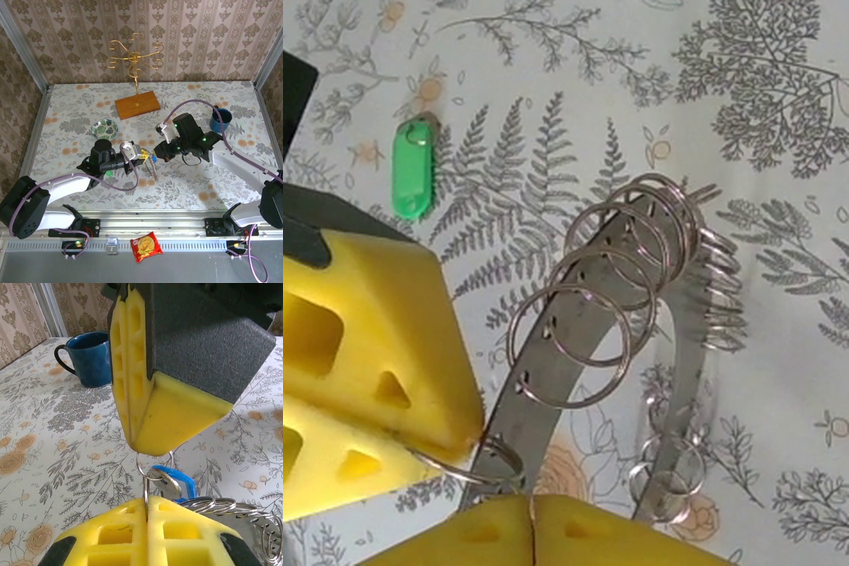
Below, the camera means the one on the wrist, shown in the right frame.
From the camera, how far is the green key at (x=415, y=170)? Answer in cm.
32.3cm.

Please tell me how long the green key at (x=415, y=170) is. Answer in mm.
51mm.

